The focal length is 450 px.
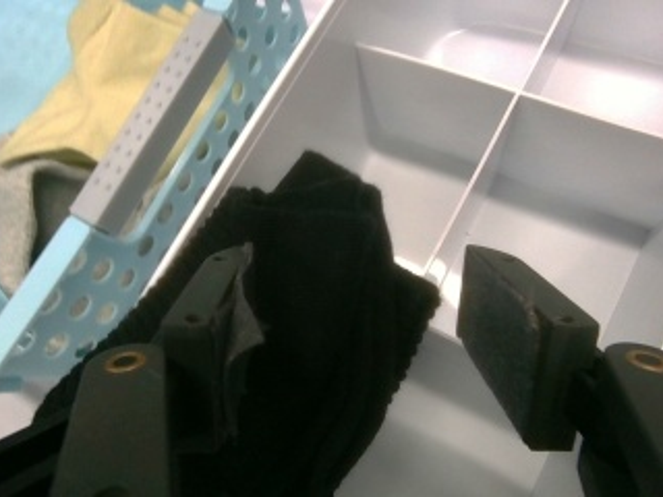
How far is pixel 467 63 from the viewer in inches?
8.10

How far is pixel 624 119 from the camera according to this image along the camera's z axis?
18.3 cm

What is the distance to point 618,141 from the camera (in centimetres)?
13.7

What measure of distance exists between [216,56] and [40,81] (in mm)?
186

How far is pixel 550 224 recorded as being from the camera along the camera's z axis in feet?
0.588

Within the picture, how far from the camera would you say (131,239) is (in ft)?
0.528

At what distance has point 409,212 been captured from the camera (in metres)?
0.192

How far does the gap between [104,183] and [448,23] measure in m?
0.169

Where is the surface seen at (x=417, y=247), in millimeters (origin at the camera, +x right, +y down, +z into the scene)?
(35, 0, 187)

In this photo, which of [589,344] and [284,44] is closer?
[589,344]

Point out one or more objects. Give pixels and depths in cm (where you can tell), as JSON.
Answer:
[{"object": "blue basket", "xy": [7, 334], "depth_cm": 12.3}, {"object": "black cloth", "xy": [326, 311]}, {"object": "white divided bin", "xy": [608, 125], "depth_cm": 13.3}]

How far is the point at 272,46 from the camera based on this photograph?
7.38 inches

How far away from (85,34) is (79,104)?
3.3 centimetres

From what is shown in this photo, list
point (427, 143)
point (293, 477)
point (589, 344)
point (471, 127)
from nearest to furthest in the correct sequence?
point (589, 344) → point (293, 477) → point (471, 127) → point (427, 143)

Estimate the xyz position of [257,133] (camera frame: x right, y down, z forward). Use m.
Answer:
(-0.022, -0.034, 0.134)

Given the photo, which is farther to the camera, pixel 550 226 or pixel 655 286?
pixel 550 226

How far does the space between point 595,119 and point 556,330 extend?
0.093 m

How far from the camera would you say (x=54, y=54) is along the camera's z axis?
266mm
